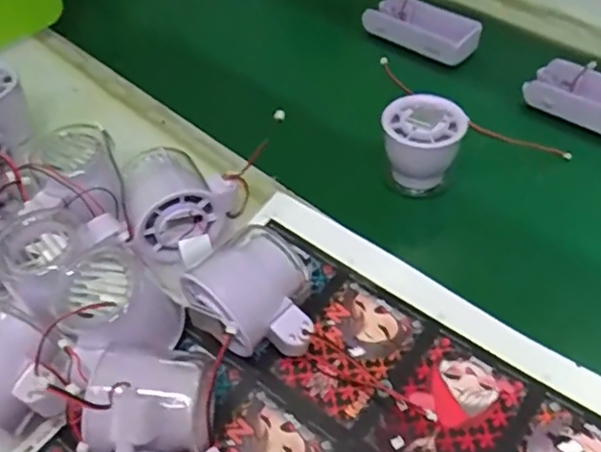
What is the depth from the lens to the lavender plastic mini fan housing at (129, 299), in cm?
35.4
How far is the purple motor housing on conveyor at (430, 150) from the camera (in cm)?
46.7
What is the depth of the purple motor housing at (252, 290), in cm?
35.9
